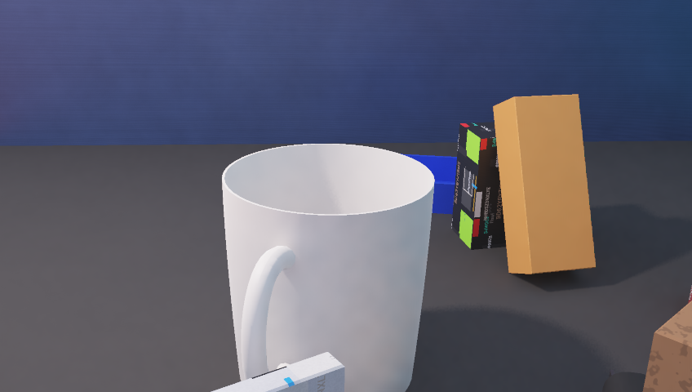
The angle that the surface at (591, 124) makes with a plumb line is 0 deg.
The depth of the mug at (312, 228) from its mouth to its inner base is 10.0 centimetres.
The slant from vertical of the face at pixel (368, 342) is 3 deg.
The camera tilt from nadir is 69 deg.
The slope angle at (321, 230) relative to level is 89 deg.
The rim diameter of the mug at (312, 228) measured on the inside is 9.5 centimetres.
